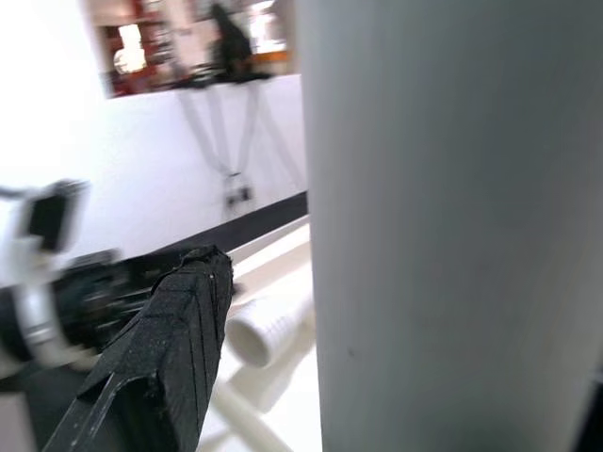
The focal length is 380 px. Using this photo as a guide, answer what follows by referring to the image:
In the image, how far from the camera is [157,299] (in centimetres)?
7.8

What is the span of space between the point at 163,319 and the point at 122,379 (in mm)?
13

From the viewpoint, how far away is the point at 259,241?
42.3 cm

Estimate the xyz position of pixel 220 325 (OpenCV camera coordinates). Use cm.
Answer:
(-1.9, 2.5, 9.1)

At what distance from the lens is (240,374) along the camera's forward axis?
1.028 feet

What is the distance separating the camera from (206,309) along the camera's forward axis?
82 millimetres

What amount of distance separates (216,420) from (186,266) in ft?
0.697

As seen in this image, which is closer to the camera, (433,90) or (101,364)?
(433,90)

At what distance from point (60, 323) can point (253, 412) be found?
14.5 cm

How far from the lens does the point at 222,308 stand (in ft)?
0.314

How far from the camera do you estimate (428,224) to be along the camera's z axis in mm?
48

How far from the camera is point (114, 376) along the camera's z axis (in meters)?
0.061

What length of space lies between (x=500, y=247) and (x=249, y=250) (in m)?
0.374

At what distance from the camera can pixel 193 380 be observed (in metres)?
0.072

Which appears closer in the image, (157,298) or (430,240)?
(430,240)

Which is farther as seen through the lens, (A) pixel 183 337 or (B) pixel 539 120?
(A) pixel 183 337

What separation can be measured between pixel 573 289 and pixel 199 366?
0.211 ft

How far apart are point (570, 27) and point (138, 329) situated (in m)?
0.075

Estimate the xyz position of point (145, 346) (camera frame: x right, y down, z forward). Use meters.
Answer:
(-0.027, 0.022, 0.065)

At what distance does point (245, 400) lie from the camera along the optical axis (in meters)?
0.290

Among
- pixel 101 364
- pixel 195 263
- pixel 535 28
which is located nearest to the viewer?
pixel 535 28

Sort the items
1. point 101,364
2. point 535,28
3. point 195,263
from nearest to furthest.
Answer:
point 535,28 → point 101,364 → point 195,263

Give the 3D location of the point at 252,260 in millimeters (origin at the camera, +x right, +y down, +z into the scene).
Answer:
(-52, 42, 402)
